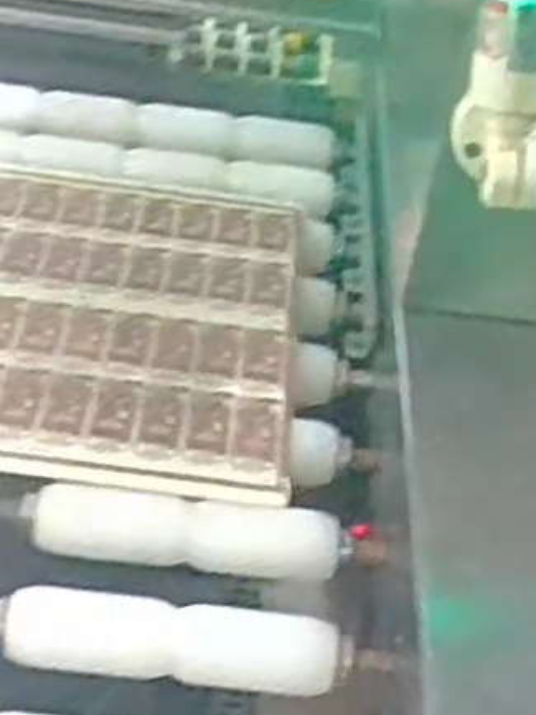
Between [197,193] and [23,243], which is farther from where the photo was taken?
[197,193]

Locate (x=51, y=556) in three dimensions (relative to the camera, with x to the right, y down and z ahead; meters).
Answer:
(-0.127, 0.117, 0.652)

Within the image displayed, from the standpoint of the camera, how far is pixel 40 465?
68.7 cm

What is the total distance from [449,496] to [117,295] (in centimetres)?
30.1

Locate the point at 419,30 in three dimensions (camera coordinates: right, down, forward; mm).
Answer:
(132, -285, 1013)

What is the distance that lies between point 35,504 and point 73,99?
499mm

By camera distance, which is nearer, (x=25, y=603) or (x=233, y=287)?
(x=25, y=603)

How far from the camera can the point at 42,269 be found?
827 millimetres

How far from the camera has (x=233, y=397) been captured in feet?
2.435

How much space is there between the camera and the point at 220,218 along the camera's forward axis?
90.6 centimetres

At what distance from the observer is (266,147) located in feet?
3.350

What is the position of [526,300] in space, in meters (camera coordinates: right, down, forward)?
(0.185, -0.040, 0.814)

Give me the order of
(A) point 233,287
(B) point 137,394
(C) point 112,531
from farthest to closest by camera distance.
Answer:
(A) point 233,287, (B) point 137,394, (C) point 112,531

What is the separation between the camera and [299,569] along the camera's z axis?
670 mm

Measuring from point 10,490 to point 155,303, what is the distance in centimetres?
19.7

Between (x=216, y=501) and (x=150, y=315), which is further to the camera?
(x=150, y=315)

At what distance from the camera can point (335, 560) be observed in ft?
2.188

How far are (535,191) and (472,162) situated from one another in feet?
0.186

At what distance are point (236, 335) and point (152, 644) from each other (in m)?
0.258

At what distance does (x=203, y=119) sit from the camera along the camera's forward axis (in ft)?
3.414

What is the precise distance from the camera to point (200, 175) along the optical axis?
0.996 metres

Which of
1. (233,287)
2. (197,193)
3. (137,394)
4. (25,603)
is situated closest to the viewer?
(25,603)

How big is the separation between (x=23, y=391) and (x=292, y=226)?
0.909 ft
